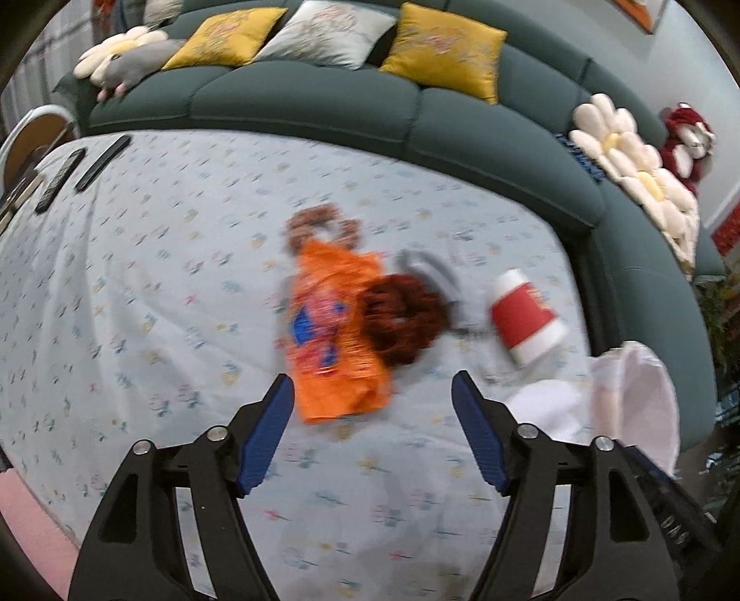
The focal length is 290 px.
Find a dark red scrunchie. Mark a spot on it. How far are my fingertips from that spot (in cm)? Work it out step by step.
Where the fingertips would meet: pixel (370, 374), depth ~ 13.1 cm
Dark red scrunchie: pixel (404, 315), depth ~ 23.0 cm
Ahead = object depth - fingertip depth = 23.0 - 13.1 = 9.9 cm
Right of the fingertips ~ 2.8 cm
Down from the fingertips ~ -2.2 cm
Distance = sqrt(ahead**2 + right**2 + down**2) = sqrt(9.9**2 + 2.8**2 + (-2.2)**2) = 10.5 cm
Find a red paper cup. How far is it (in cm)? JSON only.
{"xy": [530, 328], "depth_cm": 23.4}
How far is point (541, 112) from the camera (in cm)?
86.7
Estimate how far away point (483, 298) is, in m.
0.263
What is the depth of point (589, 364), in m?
0.269
